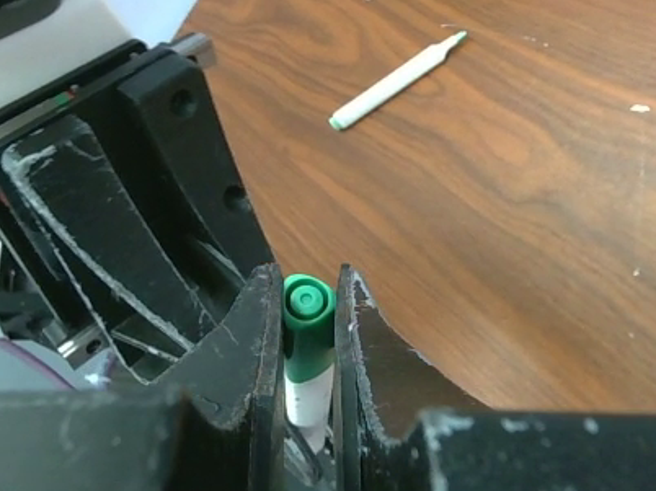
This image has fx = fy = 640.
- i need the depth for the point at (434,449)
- 3.3 centimeters
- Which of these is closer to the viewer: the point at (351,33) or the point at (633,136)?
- The point at (633,136)
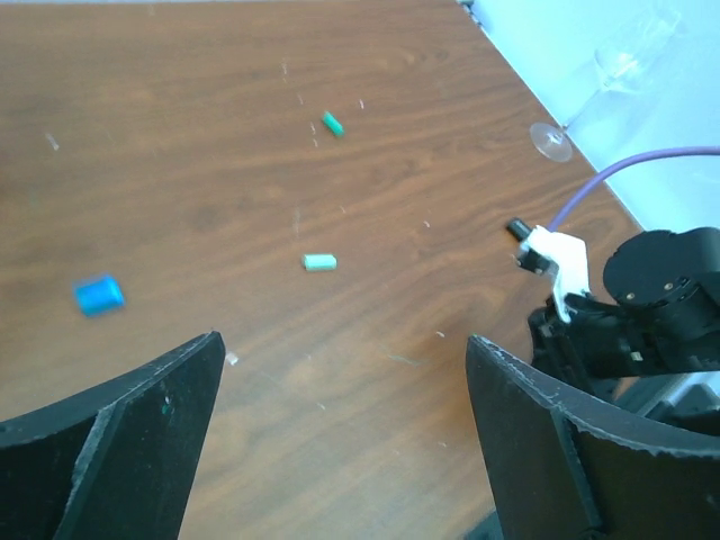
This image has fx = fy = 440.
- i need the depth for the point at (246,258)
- 42.9 centimeters
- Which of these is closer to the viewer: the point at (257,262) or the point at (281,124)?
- The point at (257,262)
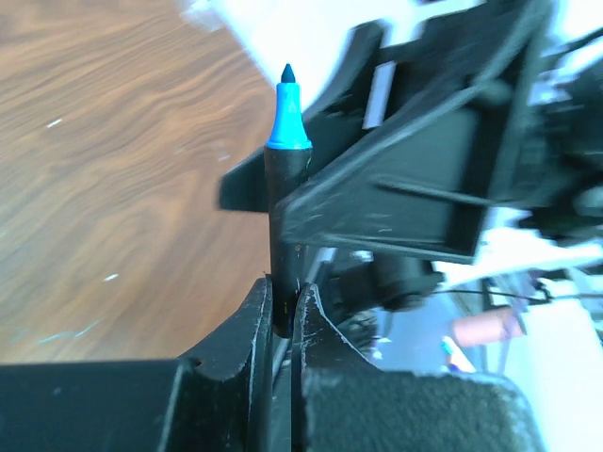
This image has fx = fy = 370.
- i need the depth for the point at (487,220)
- 13.7 centimeters
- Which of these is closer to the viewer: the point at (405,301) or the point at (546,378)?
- The point at (405,301)
